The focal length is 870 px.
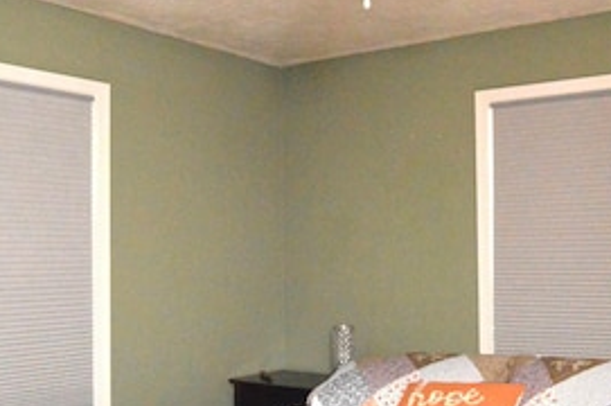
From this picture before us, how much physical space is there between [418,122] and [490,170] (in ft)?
1.62

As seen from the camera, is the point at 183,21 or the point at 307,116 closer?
the point at 183,21

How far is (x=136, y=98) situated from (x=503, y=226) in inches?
73.4

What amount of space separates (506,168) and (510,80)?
0.43m

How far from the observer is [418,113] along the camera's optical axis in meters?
4.54

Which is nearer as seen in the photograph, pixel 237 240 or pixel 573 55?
pixel 573 55

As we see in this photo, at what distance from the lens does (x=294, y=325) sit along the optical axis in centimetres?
500

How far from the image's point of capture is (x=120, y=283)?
4.21 metres

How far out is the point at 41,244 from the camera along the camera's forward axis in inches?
155

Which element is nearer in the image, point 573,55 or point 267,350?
point 573,55

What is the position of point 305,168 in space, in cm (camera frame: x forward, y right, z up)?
(501, 1, 19)

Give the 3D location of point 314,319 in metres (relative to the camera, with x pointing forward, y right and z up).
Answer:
(4.90, 0.06, -0.65)

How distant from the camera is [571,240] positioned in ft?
13.0

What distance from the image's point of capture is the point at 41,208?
395 centimetres

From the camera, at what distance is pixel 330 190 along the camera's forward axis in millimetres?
4885

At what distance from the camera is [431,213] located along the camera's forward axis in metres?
4.46

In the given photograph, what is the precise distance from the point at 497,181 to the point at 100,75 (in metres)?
1.92

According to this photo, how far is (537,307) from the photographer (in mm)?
4075

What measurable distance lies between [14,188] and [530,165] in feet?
7.56

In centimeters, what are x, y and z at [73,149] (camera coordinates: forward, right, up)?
(408, -101, 23)

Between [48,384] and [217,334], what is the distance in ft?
3.21
